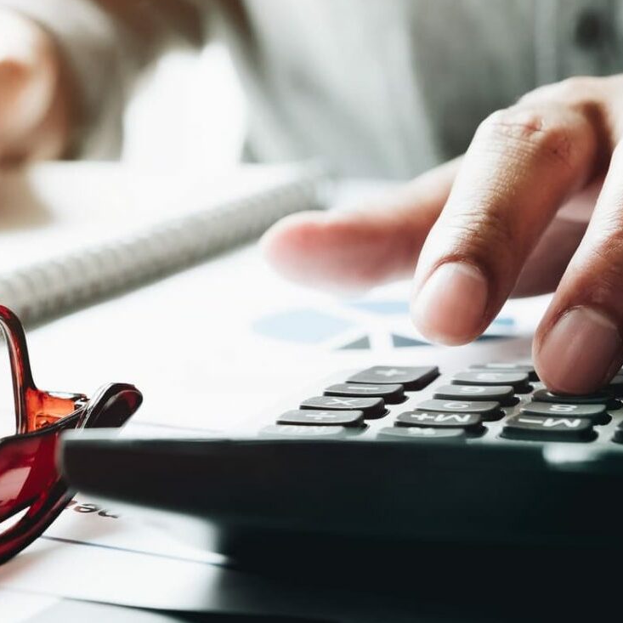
Q: Which is closest to the camera between the notebook spiral binding and pixel <22, 517>? Reply in plain English.
A: That's pixel <22, 517>.
Q: How far back from the lens is pixel <337, 478>, in meters? Reply in plain English.
A: 0.247 m from the camera.
Q: Using depth, how far is the notebook spiral binding at <155, 249> from pixel <22, 517>, in meters? Reply in plain English.
A: 0.188 m
Q: Can you tell me which is farther away, pixel <68, 283> or pixel <489, 529>? Reply in plain English.
A: Pixel <68, 283> is further.
Q: Pixel <337, 478> from pixel <68, 283>, distance, in meters? Reply in plain English.
A: My estimate is 0.184 m.
